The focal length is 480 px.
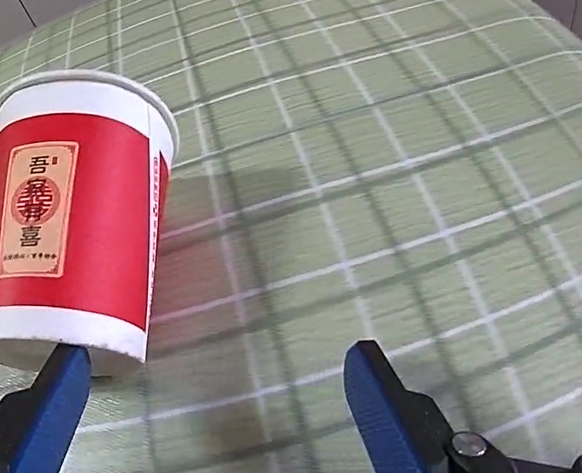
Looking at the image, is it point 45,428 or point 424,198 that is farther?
point 424,198

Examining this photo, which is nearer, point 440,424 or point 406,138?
point 440,424

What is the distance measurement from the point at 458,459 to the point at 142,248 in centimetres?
9.4

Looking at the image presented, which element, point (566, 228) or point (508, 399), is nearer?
point (508, 399)

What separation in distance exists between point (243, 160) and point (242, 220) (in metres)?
0.029

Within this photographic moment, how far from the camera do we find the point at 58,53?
265 mm

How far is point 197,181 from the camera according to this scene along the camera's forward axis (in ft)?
0.598

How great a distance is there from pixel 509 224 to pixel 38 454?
15.1 centimetres

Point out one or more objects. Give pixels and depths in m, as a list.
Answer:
- red paper cup [75,234]: 0.110 m

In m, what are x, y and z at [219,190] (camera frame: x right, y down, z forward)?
(-0.027, -0.018, 0.178)

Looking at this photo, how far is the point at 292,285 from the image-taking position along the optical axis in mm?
152

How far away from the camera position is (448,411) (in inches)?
4.80

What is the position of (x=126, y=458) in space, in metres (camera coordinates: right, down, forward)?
(-0.047, 0.068, 0.126)

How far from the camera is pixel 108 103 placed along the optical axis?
0.398ft

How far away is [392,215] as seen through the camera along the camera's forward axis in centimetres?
16.1

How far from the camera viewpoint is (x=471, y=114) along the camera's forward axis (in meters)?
0.180

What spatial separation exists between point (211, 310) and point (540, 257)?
0.111m

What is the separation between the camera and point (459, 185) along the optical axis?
0.163 m
